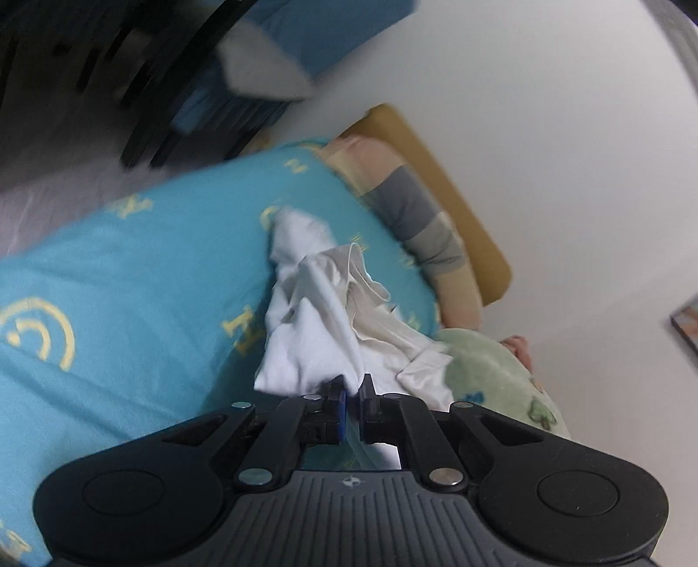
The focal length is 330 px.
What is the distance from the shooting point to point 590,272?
1102 mm

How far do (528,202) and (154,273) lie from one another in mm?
1226

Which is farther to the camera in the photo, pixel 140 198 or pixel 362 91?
pixel 362 91

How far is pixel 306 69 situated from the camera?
844 millimetres

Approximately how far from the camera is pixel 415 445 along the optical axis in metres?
0.074

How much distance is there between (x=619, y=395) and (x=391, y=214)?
0.971 metres

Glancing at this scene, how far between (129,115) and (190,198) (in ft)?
2.782

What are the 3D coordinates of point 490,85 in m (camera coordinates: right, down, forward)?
(0.501, -0.788, 0.903)

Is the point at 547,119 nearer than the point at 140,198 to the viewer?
No

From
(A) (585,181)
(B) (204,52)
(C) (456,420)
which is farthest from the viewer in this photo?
(A) (585,181)

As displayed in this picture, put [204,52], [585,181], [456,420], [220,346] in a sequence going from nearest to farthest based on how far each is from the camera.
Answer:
[456,420], [220,346], [204,52], [585,181]

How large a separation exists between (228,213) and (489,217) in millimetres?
1037

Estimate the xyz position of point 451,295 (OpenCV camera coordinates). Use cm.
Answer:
(26.5, -2.3, 84.4)

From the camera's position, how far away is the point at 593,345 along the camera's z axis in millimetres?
1048

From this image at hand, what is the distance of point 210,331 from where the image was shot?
11.31 inches

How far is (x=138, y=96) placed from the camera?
746 mm

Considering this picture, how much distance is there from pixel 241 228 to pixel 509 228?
107.5cm

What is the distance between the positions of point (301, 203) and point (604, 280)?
130.4 cm

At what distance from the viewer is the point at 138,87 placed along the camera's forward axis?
703mm

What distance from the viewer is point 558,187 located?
1002 mm

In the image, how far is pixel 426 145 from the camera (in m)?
1.077

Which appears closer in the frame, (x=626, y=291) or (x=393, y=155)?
(x=393, y=155)

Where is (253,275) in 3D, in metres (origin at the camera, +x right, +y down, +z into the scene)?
(-0.115, -0.033, 0.370)
